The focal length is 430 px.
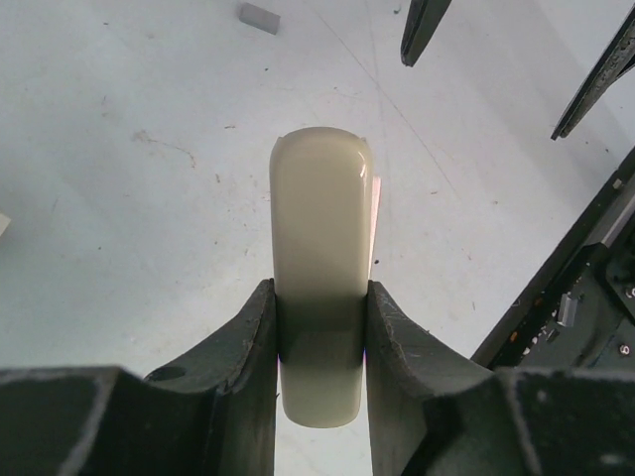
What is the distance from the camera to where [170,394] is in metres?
0.043

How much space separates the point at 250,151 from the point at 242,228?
0.054 metres

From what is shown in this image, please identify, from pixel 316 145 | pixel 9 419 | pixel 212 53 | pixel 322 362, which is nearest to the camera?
pixel 9 419

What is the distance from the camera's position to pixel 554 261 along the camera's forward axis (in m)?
0.380

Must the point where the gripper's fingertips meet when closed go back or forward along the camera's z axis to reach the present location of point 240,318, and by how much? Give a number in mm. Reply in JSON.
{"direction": "back", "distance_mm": 43}

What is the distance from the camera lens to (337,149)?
0.108m

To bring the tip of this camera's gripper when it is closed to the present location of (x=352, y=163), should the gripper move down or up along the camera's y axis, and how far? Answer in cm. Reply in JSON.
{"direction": "up", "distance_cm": 3.7}

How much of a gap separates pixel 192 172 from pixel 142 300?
8.5cm

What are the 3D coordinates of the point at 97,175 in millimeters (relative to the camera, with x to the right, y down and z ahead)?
(-129, -37, 253)

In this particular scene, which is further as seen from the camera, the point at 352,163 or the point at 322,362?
the point at 322,362

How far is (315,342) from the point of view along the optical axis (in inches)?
5.17

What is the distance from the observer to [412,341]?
0.294ft

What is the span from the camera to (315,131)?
11.0cm

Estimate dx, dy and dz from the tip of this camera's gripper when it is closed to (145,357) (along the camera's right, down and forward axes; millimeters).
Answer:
(-101, 50, 96)

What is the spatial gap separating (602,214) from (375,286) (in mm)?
393

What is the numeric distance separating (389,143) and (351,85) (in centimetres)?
5.3

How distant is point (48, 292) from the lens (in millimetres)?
234

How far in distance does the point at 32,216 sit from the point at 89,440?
0.825ft

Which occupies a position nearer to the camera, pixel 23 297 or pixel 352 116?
pixel 23 297

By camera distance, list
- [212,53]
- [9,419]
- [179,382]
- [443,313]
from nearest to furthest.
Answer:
[9,419]
[179,382]
[212,53]
[443,313]

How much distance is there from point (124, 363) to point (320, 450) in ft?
0.433

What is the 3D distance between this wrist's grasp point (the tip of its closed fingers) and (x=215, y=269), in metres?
0.136

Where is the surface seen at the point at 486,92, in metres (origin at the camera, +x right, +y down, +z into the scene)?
(0.153, -0.132, 0.380)

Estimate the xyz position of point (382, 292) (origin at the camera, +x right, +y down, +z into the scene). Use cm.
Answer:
(2.0, 1.6, 12.8)

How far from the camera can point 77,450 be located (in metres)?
0.031

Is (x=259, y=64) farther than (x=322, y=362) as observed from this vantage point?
Yes

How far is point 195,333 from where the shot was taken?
0.257 m
